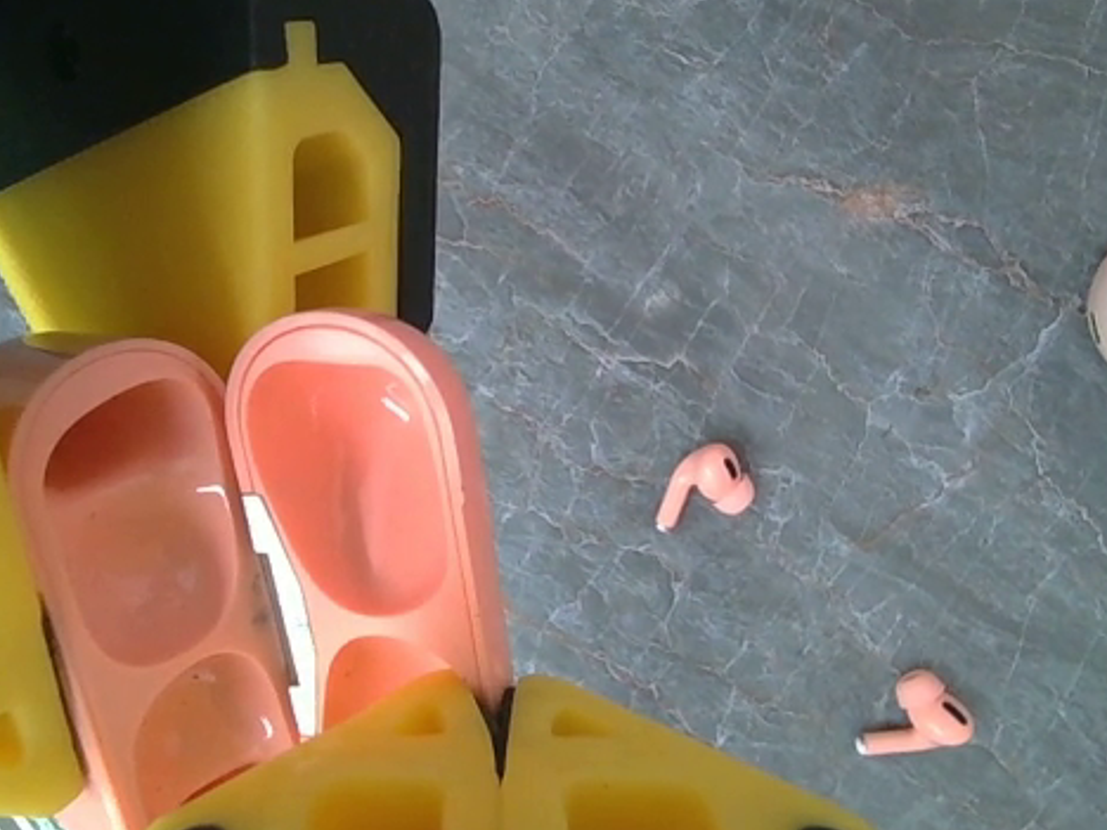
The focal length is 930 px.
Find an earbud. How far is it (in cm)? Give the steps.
Pixel: (713, 471)
Endpoints: (665, 493), (746, 473)
Size in the image = sqrt((746 - 665)^2 + (493 - 473)^2) = 83 px
Physical size ≈ 2.5 cm
Distance = focal length * physical size / size in the image = 930 * 2.5 / 83 = 28.0 cm
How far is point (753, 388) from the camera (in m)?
0.280
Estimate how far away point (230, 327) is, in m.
0.089
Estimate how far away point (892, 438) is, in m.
0.273
